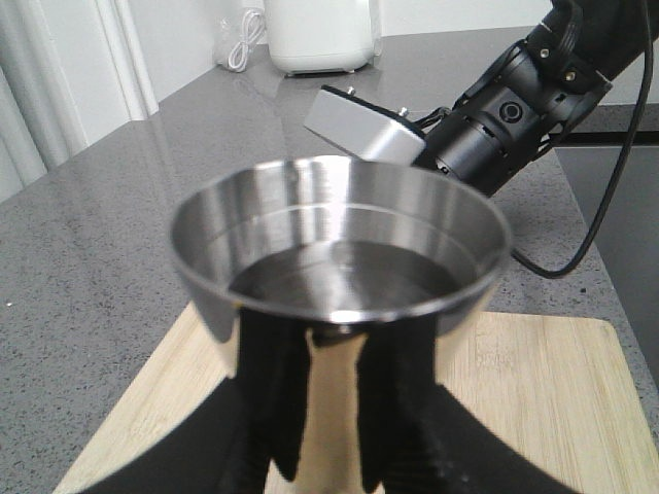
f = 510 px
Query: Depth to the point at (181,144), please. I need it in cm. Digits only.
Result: 71.7
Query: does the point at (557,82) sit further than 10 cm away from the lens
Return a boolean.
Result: True
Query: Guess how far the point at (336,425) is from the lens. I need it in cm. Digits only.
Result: 7.6
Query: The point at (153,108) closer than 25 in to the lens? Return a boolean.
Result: False
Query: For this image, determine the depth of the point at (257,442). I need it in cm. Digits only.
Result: 8.2
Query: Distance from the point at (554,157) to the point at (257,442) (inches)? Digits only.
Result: 21.9
